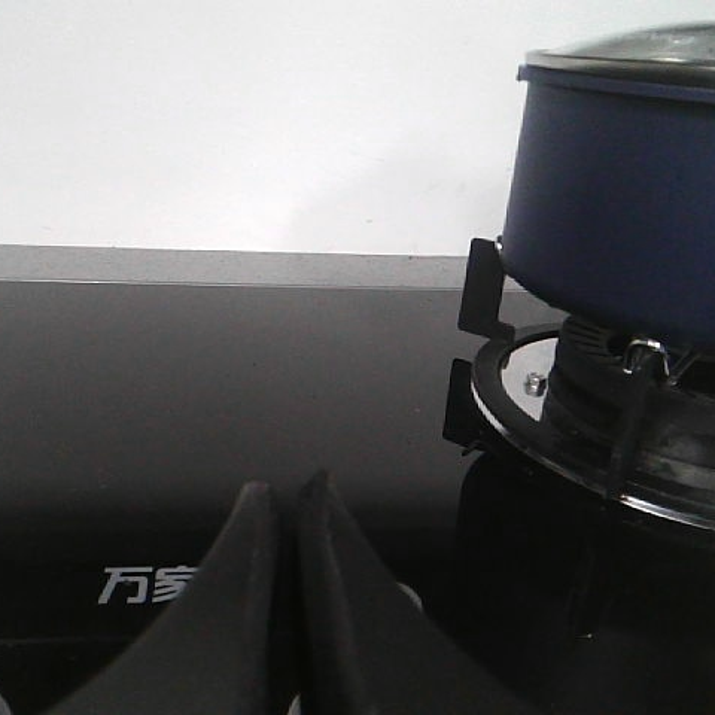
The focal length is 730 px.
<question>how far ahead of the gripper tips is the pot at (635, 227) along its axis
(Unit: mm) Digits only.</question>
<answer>145</answer>
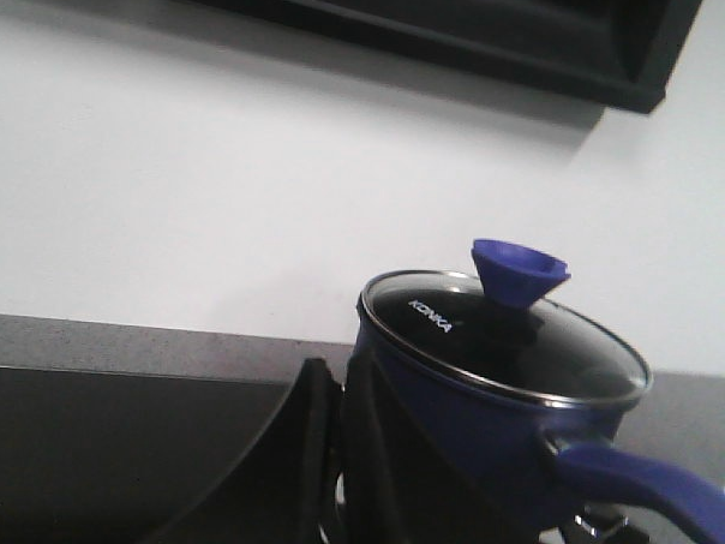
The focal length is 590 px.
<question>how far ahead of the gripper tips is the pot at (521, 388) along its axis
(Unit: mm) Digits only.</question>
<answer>137</answer>
